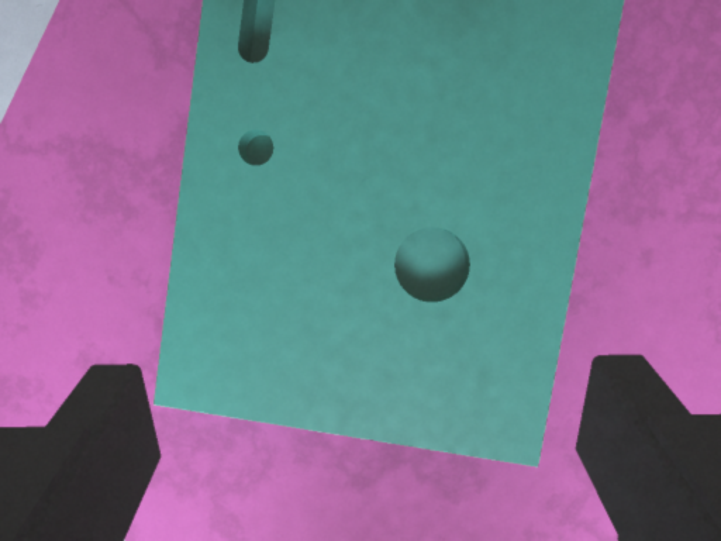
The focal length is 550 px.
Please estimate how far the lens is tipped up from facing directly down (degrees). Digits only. 5
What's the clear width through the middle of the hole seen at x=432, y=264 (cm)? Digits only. 3.1
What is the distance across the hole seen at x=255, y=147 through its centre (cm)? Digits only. 1.5
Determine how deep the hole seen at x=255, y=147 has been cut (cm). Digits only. 1.3
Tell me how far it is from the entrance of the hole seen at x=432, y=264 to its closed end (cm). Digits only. 1.2
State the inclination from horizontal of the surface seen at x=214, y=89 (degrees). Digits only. 0
